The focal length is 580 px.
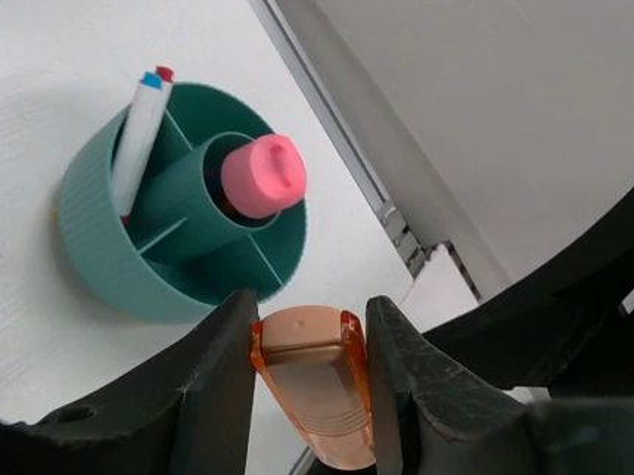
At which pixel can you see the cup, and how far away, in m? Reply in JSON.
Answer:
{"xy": [106, 241], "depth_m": 0.322}

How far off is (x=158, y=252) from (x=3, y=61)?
16.5cm

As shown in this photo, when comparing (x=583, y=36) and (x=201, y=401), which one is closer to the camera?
(x=201, y=401)

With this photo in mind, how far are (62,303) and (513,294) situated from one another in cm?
29.3

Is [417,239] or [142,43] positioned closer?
[142,43]

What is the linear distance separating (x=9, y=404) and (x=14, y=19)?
0.257m

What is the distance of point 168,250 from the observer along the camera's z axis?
0.376 metres

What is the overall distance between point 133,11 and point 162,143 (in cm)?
18.1

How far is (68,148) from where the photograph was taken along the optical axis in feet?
1.329

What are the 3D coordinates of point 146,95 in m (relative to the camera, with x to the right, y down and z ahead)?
(-0.095, -0.079, 0.325)

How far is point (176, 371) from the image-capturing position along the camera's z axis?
0.301 feet

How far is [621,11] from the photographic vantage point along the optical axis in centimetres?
52.4

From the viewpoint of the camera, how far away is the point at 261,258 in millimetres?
377

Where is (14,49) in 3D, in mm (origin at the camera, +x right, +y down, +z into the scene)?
(-206, -127, 395)

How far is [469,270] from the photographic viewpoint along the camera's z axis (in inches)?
28.90

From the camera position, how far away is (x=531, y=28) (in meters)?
0.564

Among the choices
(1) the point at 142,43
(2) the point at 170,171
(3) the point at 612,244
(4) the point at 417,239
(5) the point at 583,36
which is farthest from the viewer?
(4) the point at 417,239

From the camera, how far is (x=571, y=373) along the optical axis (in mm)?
218
